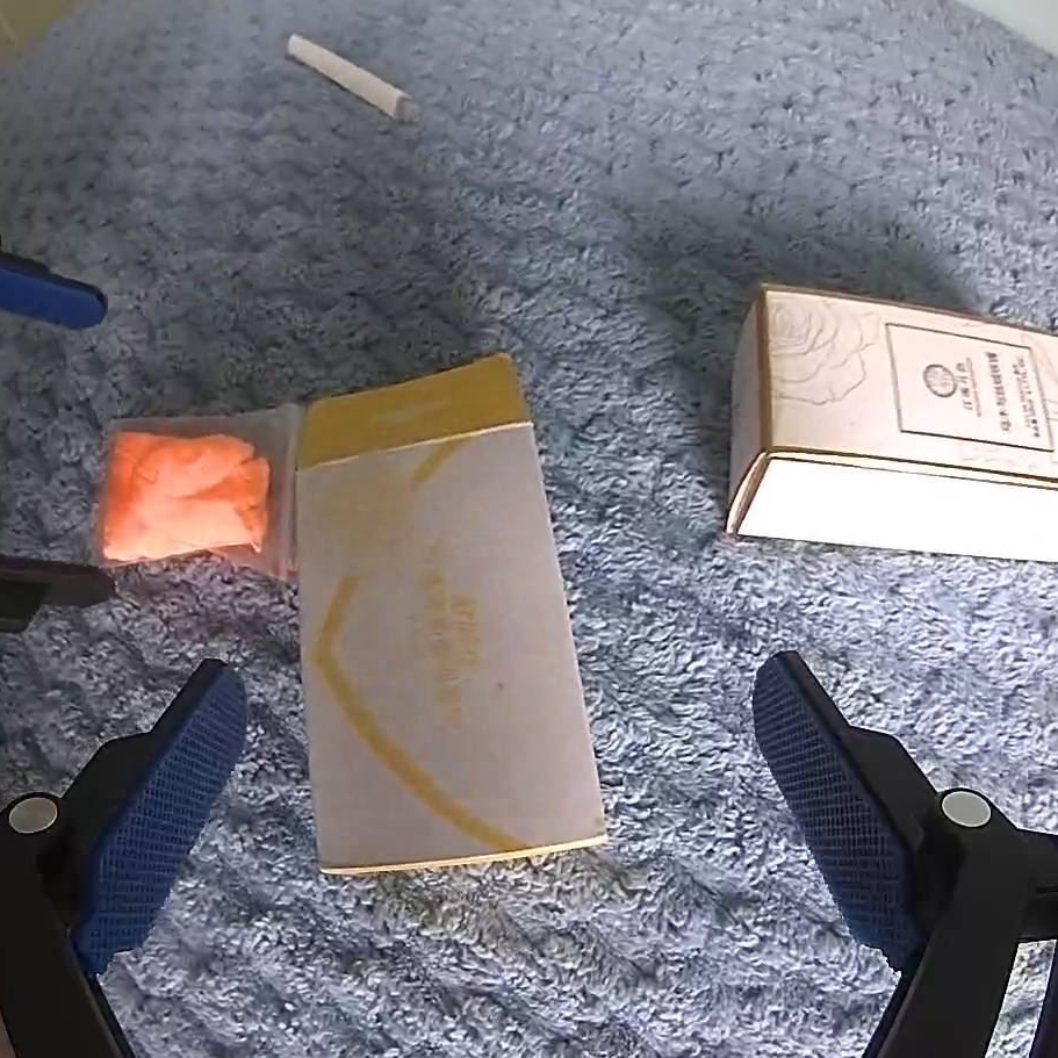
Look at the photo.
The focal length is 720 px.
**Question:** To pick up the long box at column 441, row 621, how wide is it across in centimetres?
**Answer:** 5.6 centimetres

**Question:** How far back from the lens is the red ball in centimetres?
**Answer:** Not in frame

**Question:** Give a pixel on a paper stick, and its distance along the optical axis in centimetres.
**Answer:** column 350, row 78, 29.0 centimetres

